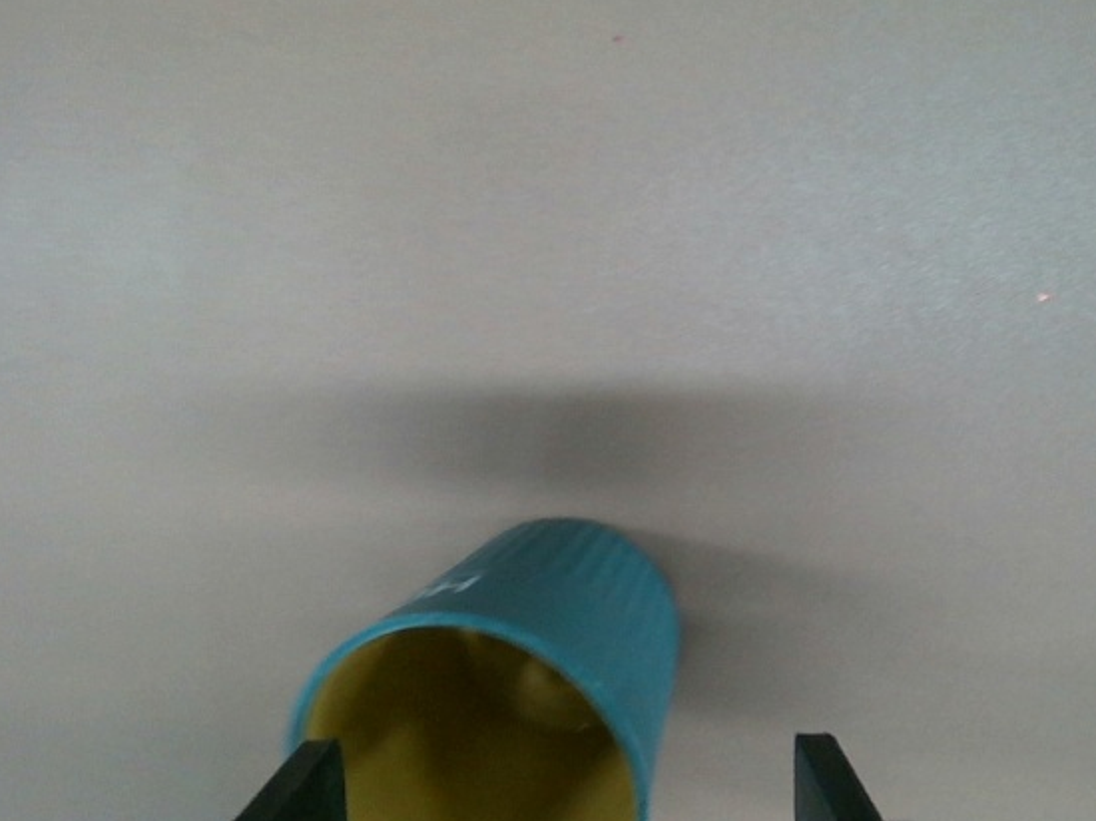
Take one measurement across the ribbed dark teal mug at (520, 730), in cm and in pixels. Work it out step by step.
Actual span ≈ 8.2 cm
Opposite edges: (303, 692), (655, 755)
Span in the image = √((655 - 303)² + (755 - 692)²) = 358 px
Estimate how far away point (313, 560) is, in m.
0.269
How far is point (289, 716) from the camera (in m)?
0.283
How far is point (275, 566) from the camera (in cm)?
27.2
